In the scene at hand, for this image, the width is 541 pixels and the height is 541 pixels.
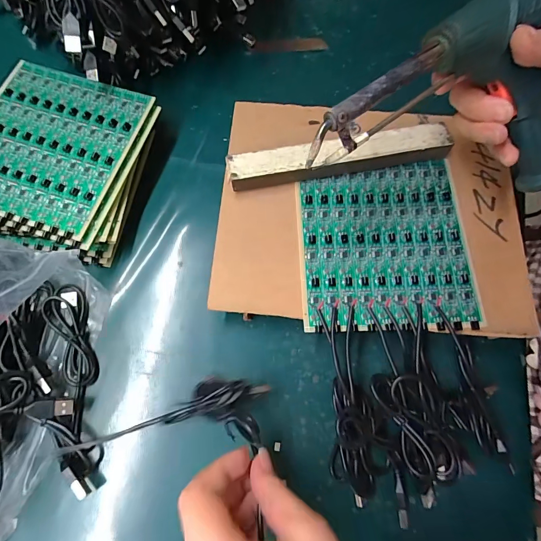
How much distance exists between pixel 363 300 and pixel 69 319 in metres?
0.247

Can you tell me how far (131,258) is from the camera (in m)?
0.325

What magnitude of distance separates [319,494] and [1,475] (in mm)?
234

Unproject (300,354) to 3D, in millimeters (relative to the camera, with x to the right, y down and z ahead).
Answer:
(26, 72, 296)

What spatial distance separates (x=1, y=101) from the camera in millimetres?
322

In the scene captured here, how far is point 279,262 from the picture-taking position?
0.930ft

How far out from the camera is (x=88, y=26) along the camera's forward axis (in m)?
0.301

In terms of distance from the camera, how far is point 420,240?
0.290 m

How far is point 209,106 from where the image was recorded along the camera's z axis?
1.240 feet

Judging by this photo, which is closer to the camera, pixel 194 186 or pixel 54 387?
pixel 54 387

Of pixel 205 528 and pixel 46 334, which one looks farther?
pixel 46 334

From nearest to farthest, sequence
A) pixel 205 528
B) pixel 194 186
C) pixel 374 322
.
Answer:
1. pixel 205 528
2. pixel 374 322
3. pixel 194 186

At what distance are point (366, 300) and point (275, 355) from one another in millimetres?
90

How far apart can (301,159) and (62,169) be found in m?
0.210

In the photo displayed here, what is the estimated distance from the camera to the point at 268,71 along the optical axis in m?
0.390

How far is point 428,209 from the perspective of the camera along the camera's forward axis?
300mm

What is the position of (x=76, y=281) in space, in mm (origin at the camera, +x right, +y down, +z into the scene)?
(-171, 9, 304)

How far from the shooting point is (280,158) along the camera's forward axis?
0.292 meters

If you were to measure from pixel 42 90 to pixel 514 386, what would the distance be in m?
0.506

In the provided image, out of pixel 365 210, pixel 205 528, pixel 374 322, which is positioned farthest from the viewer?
pixel 365 210

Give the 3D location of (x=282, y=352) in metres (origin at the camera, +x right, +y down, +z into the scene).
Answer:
(0.011, 0.071, 0.298)

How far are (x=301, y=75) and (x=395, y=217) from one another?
8.55 inches
